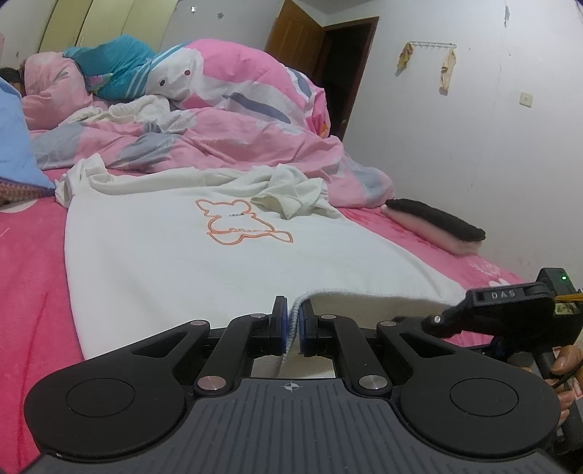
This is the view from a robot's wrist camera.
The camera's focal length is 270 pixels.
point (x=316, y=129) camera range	1.059 m
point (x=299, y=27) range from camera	2.050 m
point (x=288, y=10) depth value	1.841 m
